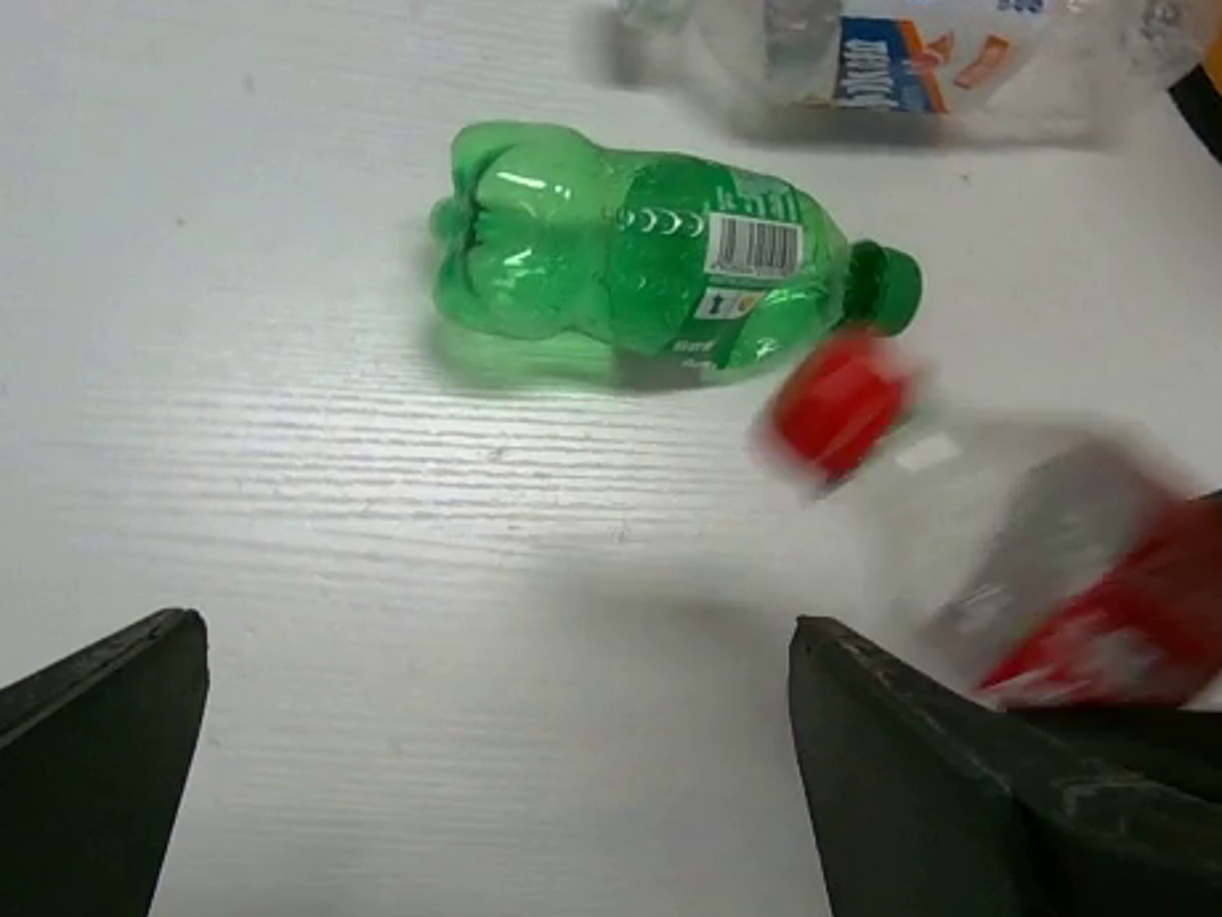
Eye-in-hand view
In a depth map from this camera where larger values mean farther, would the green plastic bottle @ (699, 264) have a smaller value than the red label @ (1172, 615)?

no

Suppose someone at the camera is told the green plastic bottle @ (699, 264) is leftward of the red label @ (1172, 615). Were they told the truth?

yes

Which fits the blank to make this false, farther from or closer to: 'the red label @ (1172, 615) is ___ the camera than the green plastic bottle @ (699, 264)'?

farther from

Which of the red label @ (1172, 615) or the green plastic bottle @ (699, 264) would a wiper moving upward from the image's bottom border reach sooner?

the red label

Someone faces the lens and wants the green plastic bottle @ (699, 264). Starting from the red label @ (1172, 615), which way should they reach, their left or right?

right

